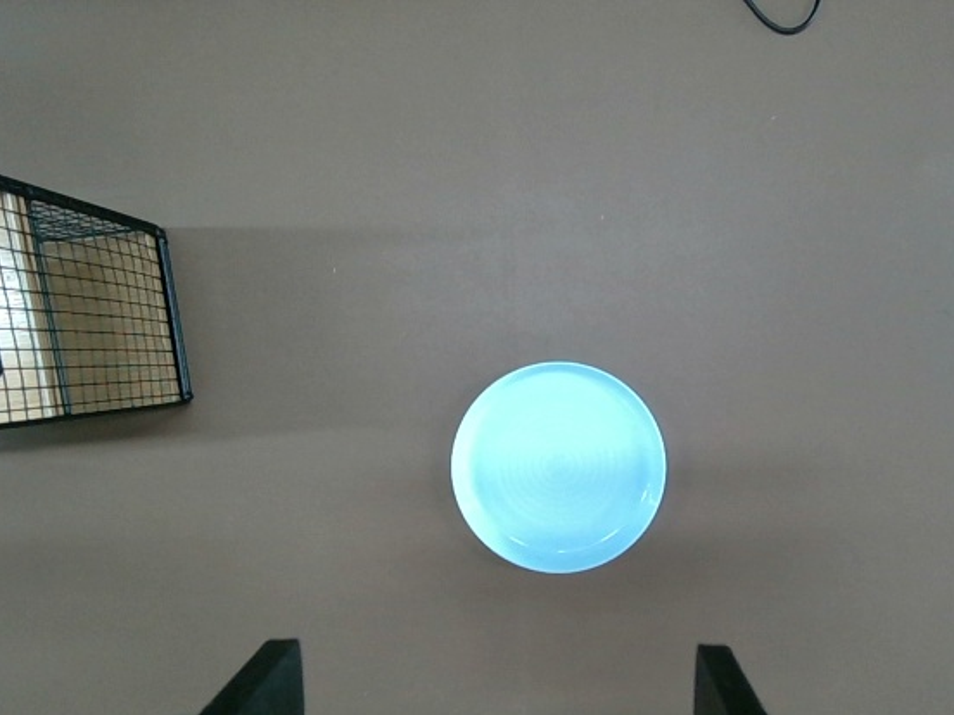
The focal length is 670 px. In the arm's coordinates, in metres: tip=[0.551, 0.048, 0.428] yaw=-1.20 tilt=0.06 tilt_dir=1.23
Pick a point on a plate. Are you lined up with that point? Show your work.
Plate: at (559, 449)
Where the gripper would land: (556, 448)
Error right in the picture ≈ 0.002 m
Error up in the picture ≈ -0.001 m
Picture right, in the arm's axes = (cos(yaw), sin(yaw)) = (cos(-1.20), sin(-1.20)) = (0.362, -0.932)
Picture up, in the arm's axes = (-sin(yaw), cos(yaw)) = (0.932, 0.362)
Move = error right * picture right + error up * picture up = 0.002 * (0.362, -0.932) + (-0.001) * (0.932, 0.362) = (0.000, -0.002) m
Goal = tip + move = (0.551, 0.048) + (0.000, -0.002) = (0.551, 0.046) m
Distance to move = sqrt(0.000^2 + (-0.002)^2) = 0.002 m
Lined up (within 0.02 m)? 0.002 < 0.02, so yes
